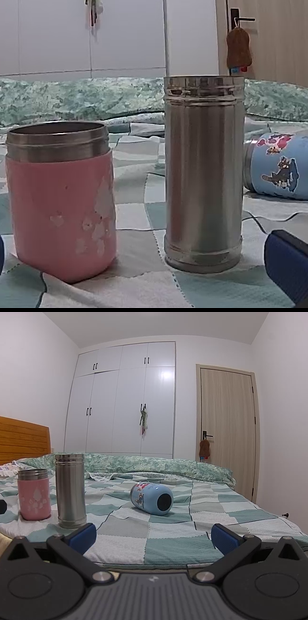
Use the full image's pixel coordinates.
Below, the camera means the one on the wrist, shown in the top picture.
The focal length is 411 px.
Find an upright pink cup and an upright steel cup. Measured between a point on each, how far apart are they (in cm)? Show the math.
Upright pink cup: at (61, 200), depth ≈ 27.5 cm
Upright steel cup: at (203, 173), depth ≈ 29.4 cm
Difference in the image plane ≈ 10.2 cm
Depth difference = 29.4 − 27.5 = 1.9 cm
Straight-line distance = √(difference in the image plane² + depth difference²) = √(10.2² + 1.9²) = 10.4 cm
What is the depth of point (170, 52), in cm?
234.7
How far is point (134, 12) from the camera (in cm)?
232.6
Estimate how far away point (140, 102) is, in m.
1.18
